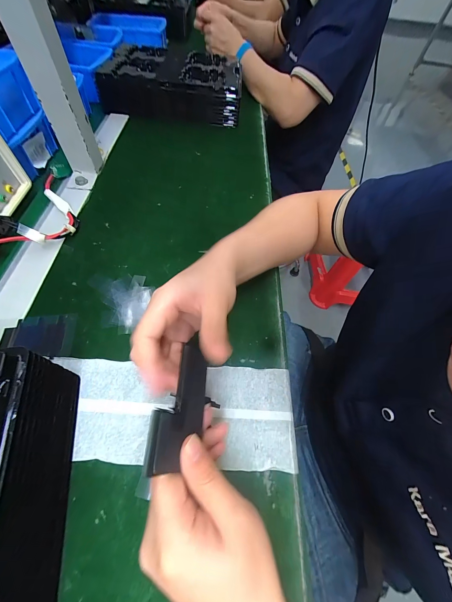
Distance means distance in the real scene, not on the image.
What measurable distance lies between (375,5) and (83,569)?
981 mm

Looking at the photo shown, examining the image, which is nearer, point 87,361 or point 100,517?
point 100,517

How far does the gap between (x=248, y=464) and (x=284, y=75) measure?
2.454ft

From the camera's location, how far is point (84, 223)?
0.34 metres

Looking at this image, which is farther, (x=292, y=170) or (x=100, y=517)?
(x=292, y=170)

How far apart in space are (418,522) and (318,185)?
85.9 cm

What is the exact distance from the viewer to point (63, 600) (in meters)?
0.17

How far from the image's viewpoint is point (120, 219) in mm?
359

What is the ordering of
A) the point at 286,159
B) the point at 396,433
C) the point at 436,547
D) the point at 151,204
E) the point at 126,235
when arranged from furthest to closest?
the point at 286,159
the point at 151,204
the point at 126,235
the point at 396,433
the point at 436,547

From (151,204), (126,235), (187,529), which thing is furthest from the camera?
(151,204)

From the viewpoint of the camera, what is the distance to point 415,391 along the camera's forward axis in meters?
0.20

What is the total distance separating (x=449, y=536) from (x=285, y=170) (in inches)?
31.86

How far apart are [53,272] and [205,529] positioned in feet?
1.01

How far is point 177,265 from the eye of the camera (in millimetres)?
325

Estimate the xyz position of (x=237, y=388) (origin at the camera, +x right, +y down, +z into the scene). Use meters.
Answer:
(0.012, 0.092, 0.250)

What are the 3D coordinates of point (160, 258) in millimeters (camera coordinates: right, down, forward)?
(-90, -58, 326)

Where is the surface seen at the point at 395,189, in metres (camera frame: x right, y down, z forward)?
(0.172, -0.113, 0.242)

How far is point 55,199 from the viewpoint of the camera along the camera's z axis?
35.0cm

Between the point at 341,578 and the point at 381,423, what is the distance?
29.0 cm

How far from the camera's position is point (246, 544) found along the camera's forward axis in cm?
12.9

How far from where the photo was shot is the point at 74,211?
351 mm

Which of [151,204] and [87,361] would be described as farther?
[151,204]

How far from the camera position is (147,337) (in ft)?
0.53
